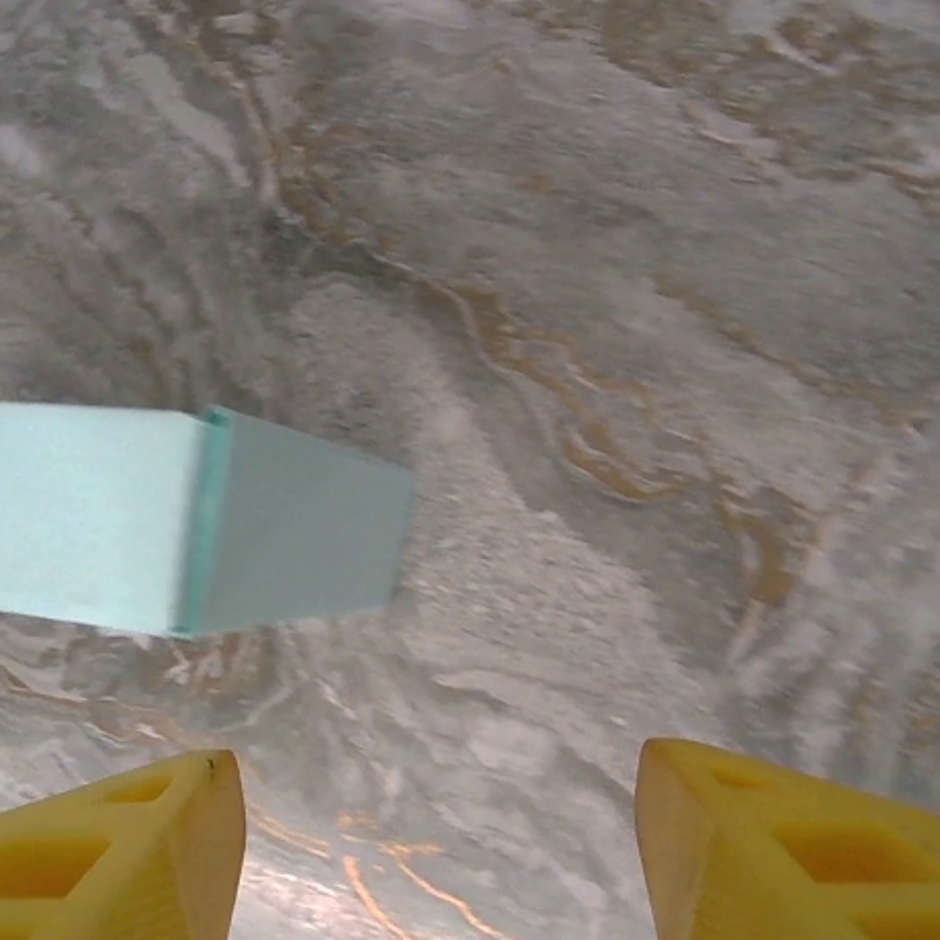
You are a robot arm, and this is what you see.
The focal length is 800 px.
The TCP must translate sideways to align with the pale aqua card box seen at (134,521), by 5 centimetres to the left.
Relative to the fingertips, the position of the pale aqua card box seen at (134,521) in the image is higher.
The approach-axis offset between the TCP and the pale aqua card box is 6 centimetres.
